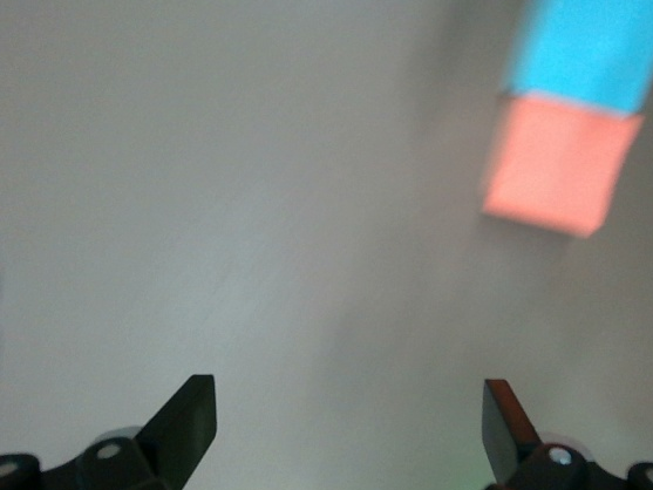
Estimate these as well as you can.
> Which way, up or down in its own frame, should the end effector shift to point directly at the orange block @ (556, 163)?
up
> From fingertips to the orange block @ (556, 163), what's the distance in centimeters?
around 17.0 centimetres
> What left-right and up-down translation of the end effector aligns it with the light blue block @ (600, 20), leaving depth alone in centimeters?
right: 11.8 centimetres, then up: 15.8 centimetres
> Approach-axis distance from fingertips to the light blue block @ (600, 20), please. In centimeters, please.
around 6.8 centimetres
